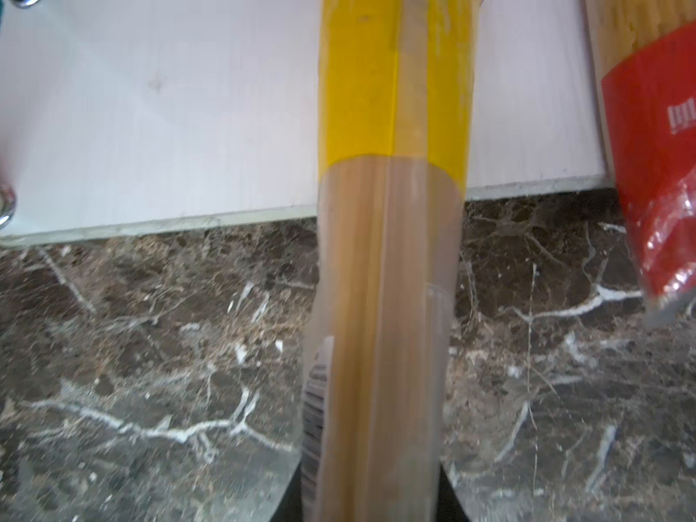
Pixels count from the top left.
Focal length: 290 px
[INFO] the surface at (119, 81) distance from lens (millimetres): 205
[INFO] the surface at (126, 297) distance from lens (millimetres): 251
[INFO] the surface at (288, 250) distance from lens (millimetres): 235
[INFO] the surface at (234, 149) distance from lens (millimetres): 182
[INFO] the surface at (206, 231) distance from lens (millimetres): 251
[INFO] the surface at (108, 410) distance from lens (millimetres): 234
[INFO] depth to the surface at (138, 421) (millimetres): 228
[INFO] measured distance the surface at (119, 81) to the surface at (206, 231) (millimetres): 104
